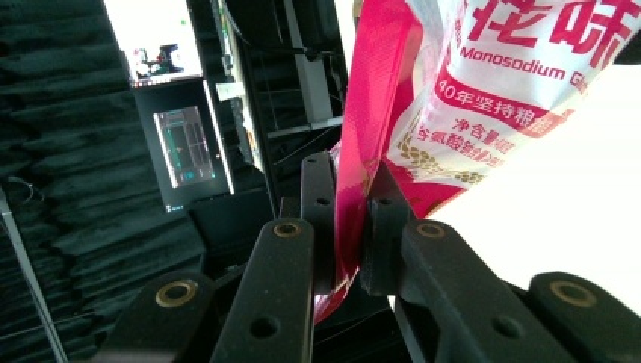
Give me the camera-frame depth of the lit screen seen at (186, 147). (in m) 1.60 meters.
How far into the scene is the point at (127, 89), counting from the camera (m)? 1.82 meters.
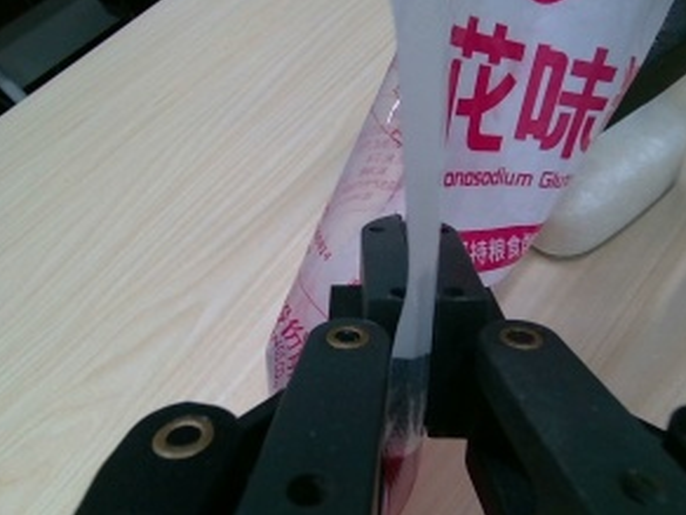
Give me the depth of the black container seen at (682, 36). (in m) 0.14 meters.
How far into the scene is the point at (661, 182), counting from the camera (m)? 0.19 meters.
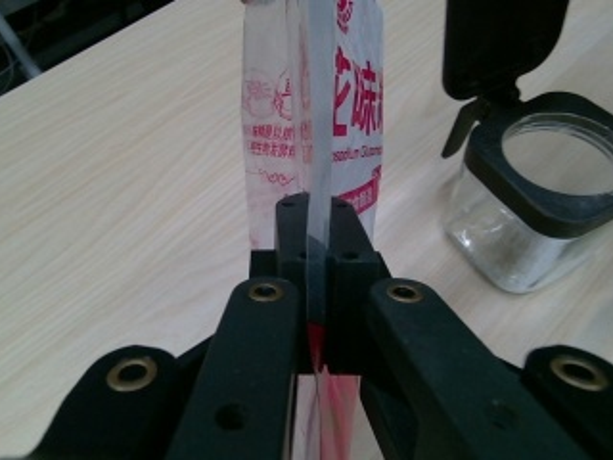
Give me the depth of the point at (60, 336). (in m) 0.26 meters.
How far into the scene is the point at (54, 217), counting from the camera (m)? 0.32 meters.
